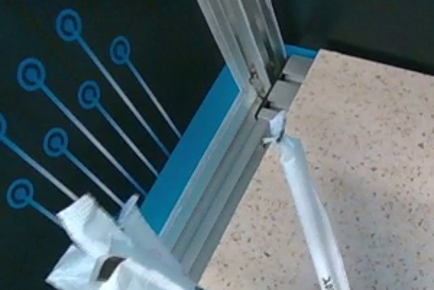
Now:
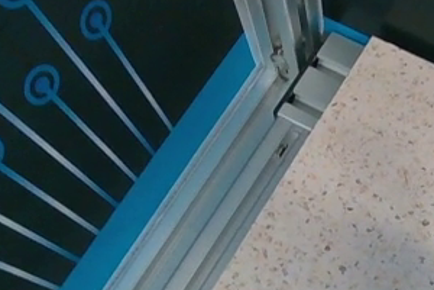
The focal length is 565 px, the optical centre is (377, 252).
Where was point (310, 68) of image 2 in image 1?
[279, 81]
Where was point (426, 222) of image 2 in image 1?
[374, 168]
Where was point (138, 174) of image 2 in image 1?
[159, 170]
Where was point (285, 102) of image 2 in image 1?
[263, 107]
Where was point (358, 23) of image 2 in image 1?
[310, 44]
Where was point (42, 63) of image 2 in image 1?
[88, 79]
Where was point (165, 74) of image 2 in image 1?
[171, 93]
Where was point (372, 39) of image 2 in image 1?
[320, 51]
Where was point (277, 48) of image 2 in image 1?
[253, 73]
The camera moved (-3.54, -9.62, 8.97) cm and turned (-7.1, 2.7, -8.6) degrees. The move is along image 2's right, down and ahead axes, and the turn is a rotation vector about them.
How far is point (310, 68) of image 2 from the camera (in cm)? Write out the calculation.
Match in image 1: (279, 81)
Lens distortion: small
Without the rotation = (279, 81) rotated by (7.1, -2.7, 8.6) degrees = (280, -16)
Disparity in y = -16 − 68 = -84 px
Pixels from centre = -16 − 252 = -268 px
Depth = (focal length × move down − pixels from centre × move ahead) ÷ disparity = (565 × (-9.62) − (-268) × 8.97) ÷ (-84) = (-5435.3 − (-2403.96)) ÷ (-84) = -3031.34 ÷ (-84) = 36.1 cm
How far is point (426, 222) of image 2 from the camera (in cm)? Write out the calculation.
Match in image 1: (374, 168)
Lens distortion: small
Without the rotation = (374, 168) rotated by (7.1, -2.7, 8.6) degrees = (365, 93)
Disparity in y = 93 − 222 = -129 px
Pixels from centre = 93 − 252 = -159 px
Depth = (focal length × move down − pixels from centre × move ahead) ÷ disparity = (565 × (-9.62) − (-159) × 8.97) ÷ (-129) = (-5435.3 − (-1426.23)) ÷ (-129) = -4009.07 ÷ (-129) = 31.1 cm
